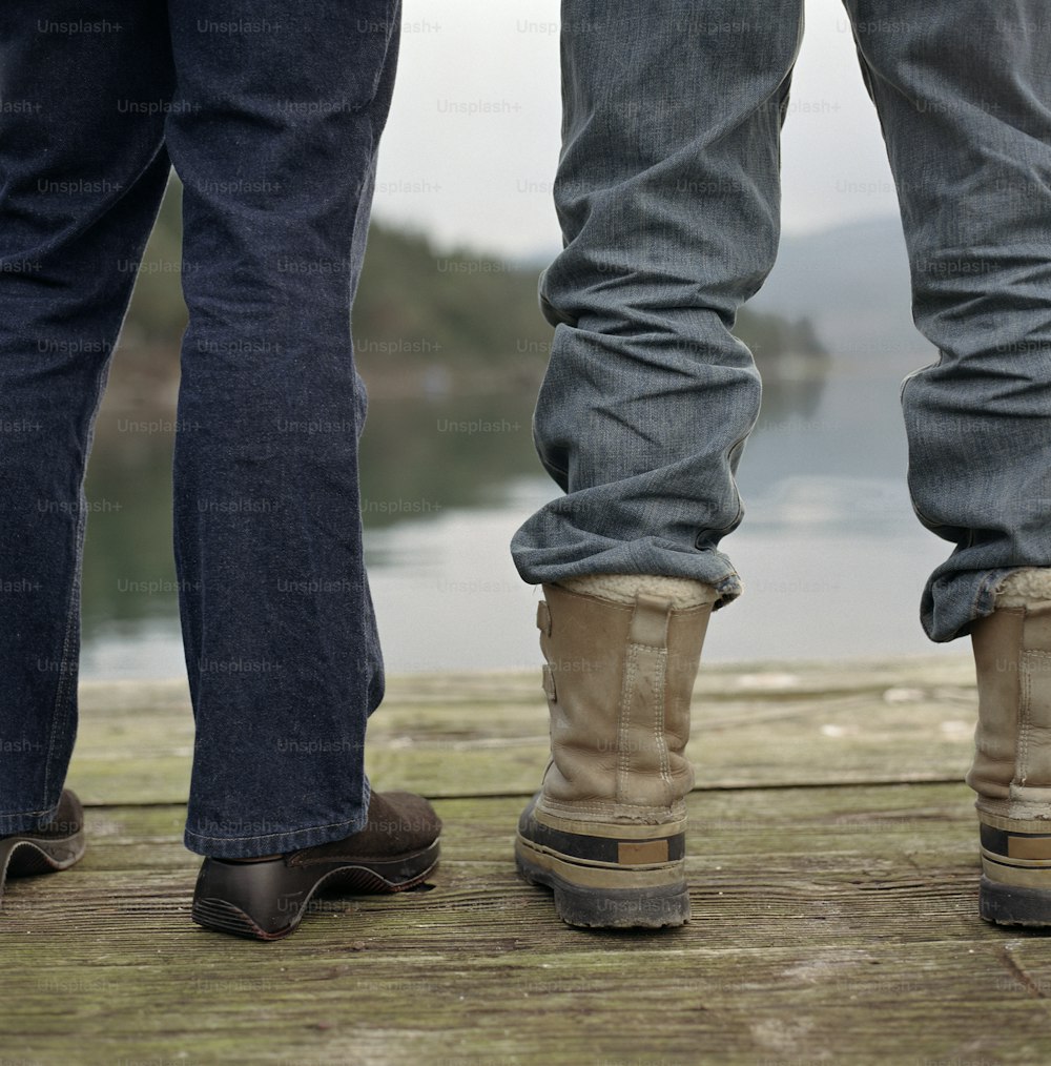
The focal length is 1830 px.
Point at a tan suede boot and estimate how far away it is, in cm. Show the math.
Position in the image: (617, 749)
Endpoints: (604, 924), (626, 579)
Size in the image = √((626 − 604)² + (924 − 579)²) = 346 px
True size ≈ 26.0 cm
Depth = focal length × true size ÷ size in the image = 1830 × 26.0 ÷ 346 = 137.5 cm
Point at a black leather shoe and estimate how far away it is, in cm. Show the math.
Position in the image: (321, 868)
Endpoints: (193, 918), (440, 826)
Size in the image = √((440 − 193)² + (918 − 826)²) = 264 px
True size ≈ 19.8 cm
Depth = focal length × true size ÷ size in the image = 1830 × 19.8 ÷ 264 = 137.2 cm
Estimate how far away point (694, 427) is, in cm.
136.1
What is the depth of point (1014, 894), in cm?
135.2
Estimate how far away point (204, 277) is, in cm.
133.9
